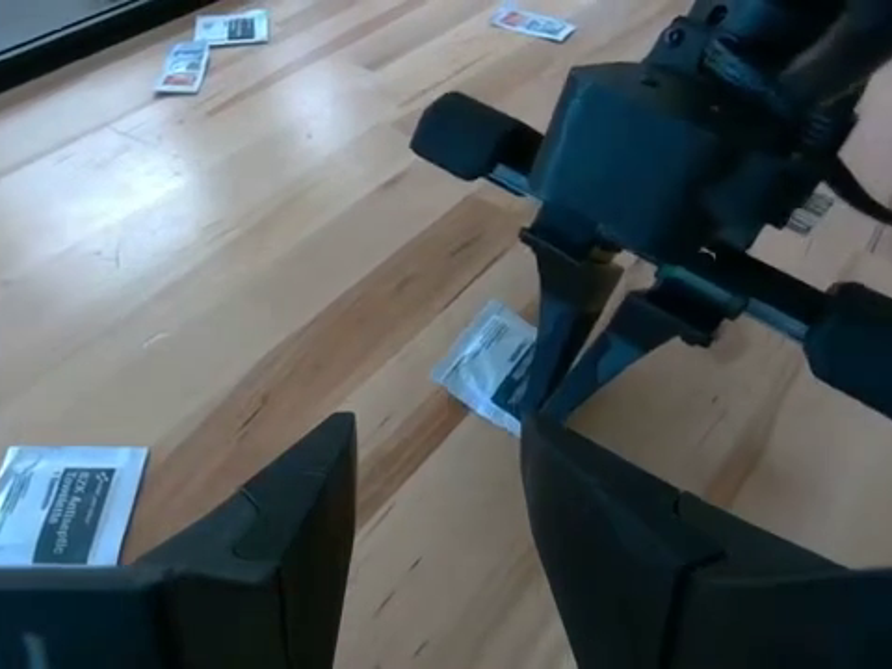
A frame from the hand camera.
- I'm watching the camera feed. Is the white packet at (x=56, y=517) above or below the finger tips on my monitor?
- In the 2D image, the white packet at (x=56, y=517) is below the finger tips.
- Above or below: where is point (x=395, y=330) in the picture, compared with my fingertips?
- Point (x=395, y=330) appears above the fingertips in the picture.
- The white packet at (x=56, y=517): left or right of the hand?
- From the hand's current position, the white packet at (x=56, y=517) is to the left.
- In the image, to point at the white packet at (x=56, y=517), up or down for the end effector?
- In image space, the end effector points at the white packet at (x=56, y=517) after moving down.
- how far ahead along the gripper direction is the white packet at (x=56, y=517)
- Along where the gripper points, the separation between its tips and the white packet at (x=56, y=517) is 90 mm.
